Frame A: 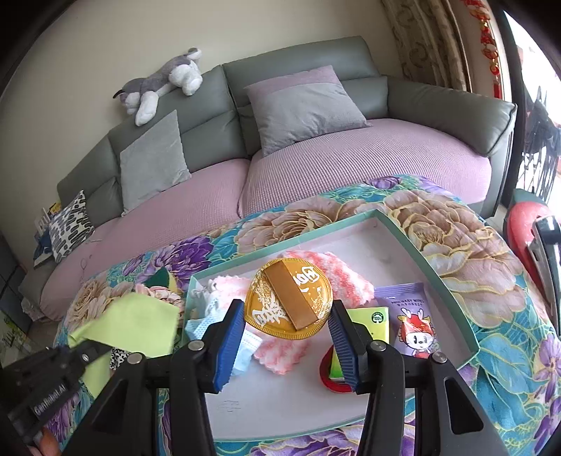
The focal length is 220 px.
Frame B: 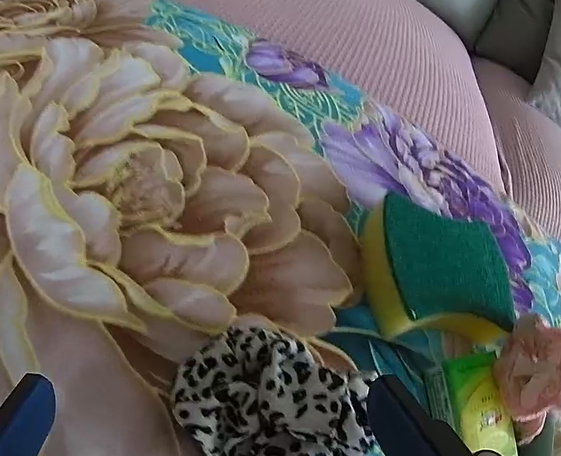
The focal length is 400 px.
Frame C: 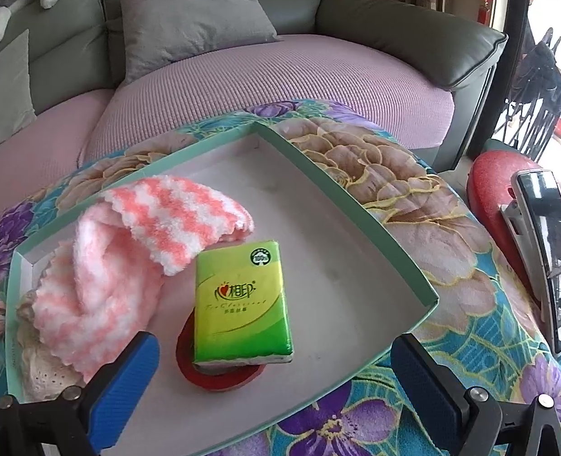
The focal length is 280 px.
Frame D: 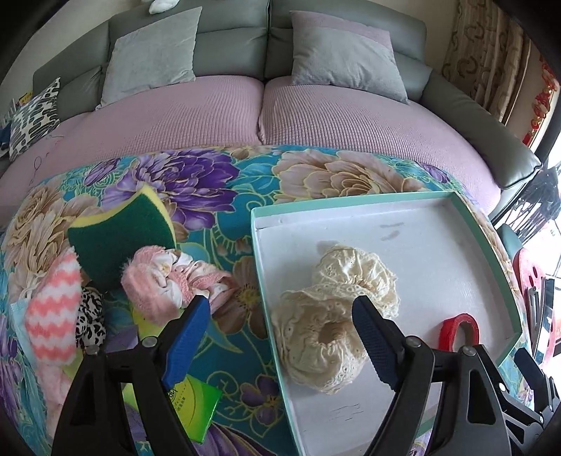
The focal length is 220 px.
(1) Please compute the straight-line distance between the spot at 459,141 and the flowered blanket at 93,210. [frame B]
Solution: 13.9 in
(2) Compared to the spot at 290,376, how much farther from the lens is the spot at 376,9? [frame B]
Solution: 14.1 in
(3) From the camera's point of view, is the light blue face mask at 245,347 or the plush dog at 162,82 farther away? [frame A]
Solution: The plush dog
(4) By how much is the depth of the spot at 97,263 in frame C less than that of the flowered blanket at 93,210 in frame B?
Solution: 1.2 in
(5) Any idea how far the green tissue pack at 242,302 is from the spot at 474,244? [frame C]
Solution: 7.1 in
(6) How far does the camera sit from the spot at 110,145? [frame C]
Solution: 14.6 in
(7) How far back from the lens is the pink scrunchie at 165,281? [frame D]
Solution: 4.7 in
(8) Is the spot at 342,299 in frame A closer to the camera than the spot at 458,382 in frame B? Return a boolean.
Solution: False
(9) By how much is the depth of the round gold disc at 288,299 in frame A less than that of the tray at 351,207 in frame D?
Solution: 3.8 in
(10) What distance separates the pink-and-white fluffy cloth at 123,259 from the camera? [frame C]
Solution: 6.2 in
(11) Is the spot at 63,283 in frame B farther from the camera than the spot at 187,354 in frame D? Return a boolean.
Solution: True
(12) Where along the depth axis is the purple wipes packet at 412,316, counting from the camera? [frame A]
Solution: 6.6 in
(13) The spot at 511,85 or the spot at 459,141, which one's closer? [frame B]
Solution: The spot at 459,141
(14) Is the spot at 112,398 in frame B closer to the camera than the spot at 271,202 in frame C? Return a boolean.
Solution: True
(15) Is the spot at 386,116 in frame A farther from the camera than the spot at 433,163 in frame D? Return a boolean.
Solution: True
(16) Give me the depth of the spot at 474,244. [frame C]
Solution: 7.1 in
